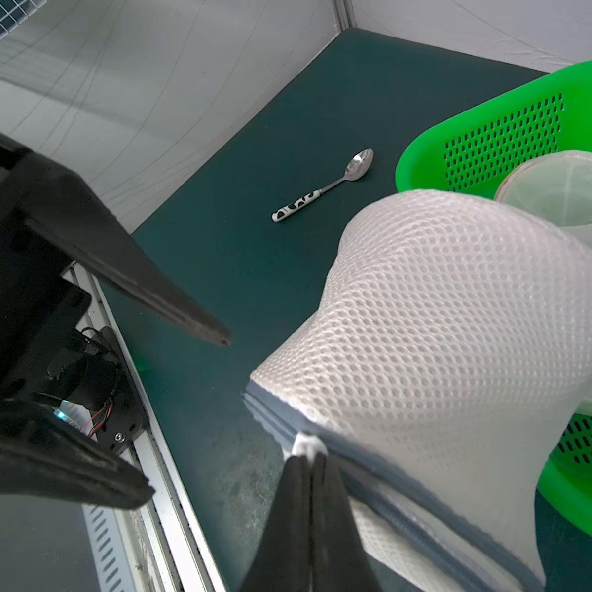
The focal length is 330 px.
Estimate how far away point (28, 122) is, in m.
0.52
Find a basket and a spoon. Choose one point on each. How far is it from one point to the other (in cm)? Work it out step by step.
Basket: pixel (589, 77), depth ~ 33.9 cm
Spoon: pixel (324, 190), depth ~ 53.2 cm
Gap in the image plane ~ 26.4 cm
Depth gap = 53.2 - 33.9 = 19.3 cm
Straight-line distance = sqrt(gap in the image plane**2 + depth gap**2) = sqrt(26.4**2 + 19.3**2) = 32.7 cm
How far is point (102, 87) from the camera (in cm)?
54.3
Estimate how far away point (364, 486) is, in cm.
8.8
